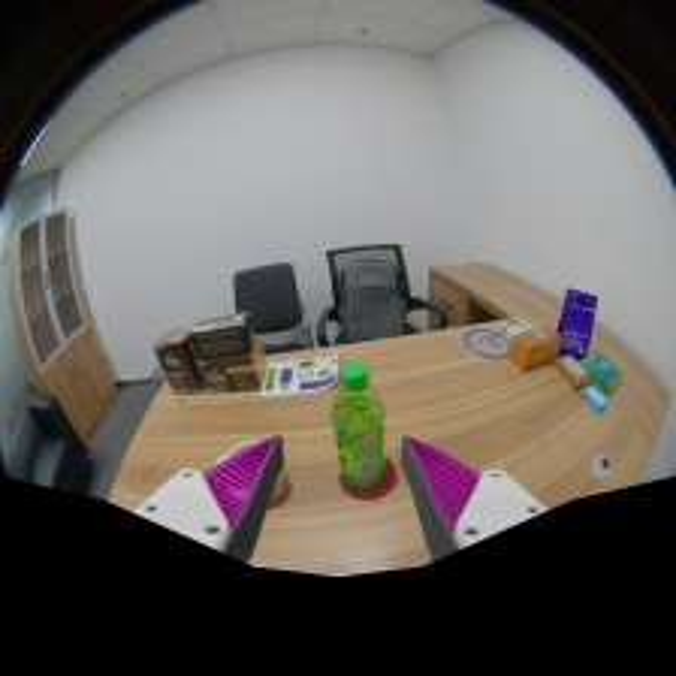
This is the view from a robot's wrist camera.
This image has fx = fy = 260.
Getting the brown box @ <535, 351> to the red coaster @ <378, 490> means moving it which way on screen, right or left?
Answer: left
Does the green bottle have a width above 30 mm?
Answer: yes
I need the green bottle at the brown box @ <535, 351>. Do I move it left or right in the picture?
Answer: right
